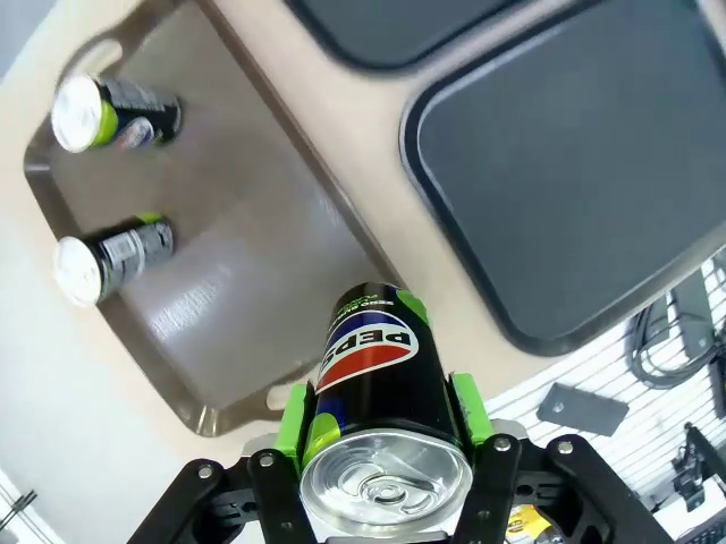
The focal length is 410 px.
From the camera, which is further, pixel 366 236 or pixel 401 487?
pixel 366 236

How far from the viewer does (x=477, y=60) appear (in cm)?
28.8

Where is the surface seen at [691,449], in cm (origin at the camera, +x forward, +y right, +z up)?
(44.0, 50.1, -26.1)

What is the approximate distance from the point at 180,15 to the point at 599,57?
0.372 metres

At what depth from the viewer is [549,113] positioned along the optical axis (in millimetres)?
294

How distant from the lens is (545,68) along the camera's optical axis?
0.928ft

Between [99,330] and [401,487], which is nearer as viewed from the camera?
[401,487]

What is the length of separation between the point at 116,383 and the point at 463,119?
48.4 centimetres

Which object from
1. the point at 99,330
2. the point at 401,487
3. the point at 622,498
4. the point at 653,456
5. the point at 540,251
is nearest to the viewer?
the point at 622,498

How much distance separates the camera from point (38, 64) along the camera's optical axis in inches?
12.62

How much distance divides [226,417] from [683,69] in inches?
23.00

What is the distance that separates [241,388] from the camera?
1.342 feet

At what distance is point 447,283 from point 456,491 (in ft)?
0.835

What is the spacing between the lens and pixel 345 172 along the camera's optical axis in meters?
0.332

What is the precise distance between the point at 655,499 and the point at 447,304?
69.5 cm

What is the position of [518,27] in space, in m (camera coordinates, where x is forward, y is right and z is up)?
(0.275, 0.128, 0.204)

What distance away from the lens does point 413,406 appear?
11.3 centimetres

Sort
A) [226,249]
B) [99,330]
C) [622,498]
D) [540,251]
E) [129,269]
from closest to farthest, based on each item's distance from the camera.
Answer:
[622,498] → [129,269] → [540,251] → [226,249] → [99,330]

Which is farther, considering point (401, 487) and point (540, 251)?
point (540, 251)

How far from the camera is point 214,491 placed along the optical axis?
9.4cm

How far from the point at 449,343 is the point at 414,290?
62 millimetres

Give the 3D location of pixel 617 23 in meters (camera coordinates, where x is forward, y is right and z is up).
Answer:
(0.258, 0.222, 0.222)

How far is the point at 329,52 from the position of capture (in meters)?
0.299
